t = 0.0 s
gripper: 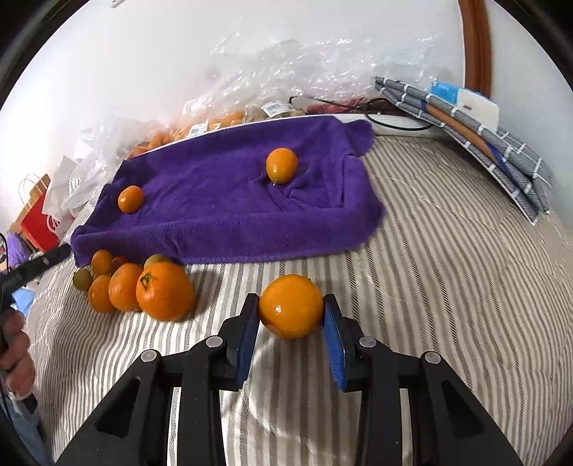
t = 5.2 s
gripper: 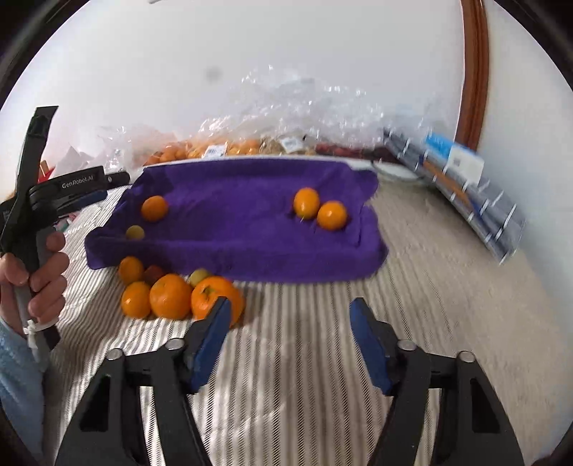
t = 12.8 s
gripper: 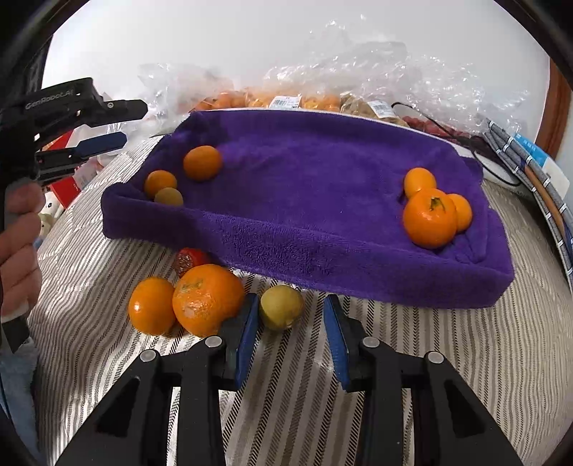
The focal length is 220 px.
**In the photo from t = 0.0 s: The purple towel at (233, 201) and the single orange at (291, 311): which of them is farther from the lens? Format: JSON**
{"estimate": "purple towel"}

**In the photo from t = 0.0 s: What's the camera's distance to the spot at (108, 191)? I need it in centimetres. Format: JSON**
{"estimate_cm": 23.9}

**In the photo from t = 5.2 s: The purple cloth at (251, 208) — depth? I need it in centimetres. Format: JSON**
{"estimate_cm": 28.8}

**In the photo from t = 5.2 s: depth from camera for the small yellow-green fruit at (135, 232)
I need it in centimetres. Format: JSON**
{"estimate_cm": 22.3}

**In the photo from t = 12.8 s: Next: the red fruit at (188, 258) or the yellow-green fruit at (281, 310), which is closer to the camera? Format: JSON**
{"estimate": "yellow-green fruit"}

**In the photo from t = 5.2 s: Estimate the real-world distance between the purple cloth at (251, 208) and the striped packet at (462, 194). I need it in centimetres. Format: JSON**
{"estimate_cm": 31.4}

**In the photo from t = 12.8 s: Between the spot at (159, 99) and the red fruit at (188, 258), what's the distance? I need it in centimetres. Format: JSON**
{"estimate_cm": 31.2}

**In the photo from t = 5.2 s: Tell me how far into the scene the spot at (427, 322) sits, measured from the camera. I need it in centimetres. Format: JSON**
{"estimate_cm": 16.6}

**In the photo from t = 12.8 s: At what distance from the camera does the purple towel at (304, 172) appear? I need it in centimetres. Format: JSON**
{"estimate_cm": 20.8}

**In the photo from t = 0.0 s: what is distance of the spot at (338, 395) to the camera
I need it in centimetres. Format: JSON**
{"estimate_cm": 9.4}

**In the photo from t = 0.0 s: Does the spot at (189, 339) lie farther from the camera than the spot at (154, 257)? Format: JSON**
{"estimate": false}

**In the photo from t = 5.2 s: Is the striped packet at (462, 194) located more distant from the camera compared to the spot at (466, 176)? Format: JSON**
{"estimate": false}

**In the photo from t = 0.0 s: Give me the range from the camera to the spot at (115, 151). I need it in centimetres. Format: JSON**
{"estimate_cm": 30.3}

